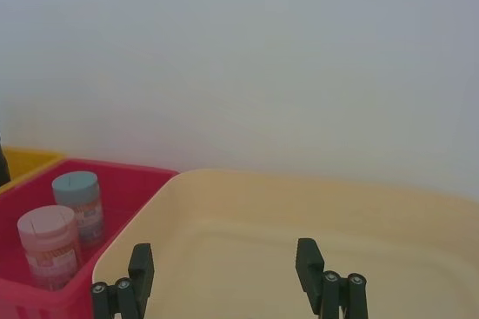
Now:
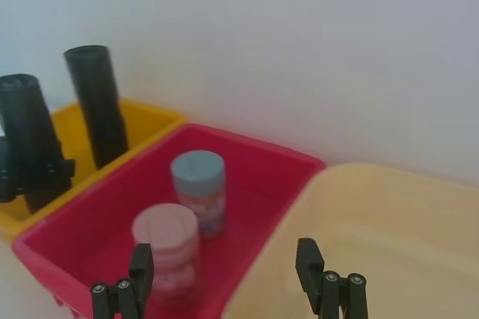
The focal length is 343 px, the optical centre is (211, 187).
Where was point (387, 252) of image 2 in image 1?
[233, 233]
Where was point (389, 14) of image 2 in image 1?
[202, 65]
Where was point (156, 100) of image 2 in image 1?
[37, 145]
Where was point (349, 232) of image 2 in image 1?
[205, 225]
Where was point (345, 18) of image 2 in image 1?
[175, 69]
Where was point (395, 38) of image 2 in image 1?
[209, 80]
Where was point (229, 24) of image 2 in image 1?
[94, 77]
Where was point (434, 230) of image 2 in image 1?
[260, 210]
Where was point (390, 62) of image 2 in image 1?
[210, 96]
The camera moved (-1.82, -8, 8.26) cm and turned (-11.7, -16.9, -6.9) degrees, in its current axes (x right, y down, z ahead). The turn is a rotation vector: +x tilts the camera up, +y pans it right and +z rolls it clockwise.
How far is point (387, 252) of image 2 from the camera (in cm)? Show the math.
Match in image 1: (233, 233)
Lens distortion: small
Without the rotation = (233, 233) rotated by (11.7, 16.9, 6.9) degrees = (337, 172)
Parallax in y = 172 − 252 = -80 px
Pixels from centre = 172 − 187 = -15 px
Depth = (focal length × move down − pixels from centre × move ahead) ÷ parallax = (343 × (-8) − (-15) × 8.26) ÷ (-80) = (-2744 − (-123.9)) ÷ (-80) = -2620.1 ÷ (-80) = 32.8 cm
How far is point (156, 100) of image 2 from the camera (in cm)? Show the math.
Match in image 1: (37, 145)
Lens distortion: small
Without the rotation = (37, 145) rotated by (11.7, 16.9, 6.9) degrees = (155, 64)
Parallax in y = 64 − 100 = -36 px
Pixels from centre = 64 − 187 = -123 px
Depth = (focal length × move down − pixels from centre × move ahead) ÷ parallax = (343 × (-8) − (-123) × 8.26) ÷ (-36) = (-2744 − (-1015.98)) ÷ (-36) = -1728.02 ÷ (-36) = 48.0 cm
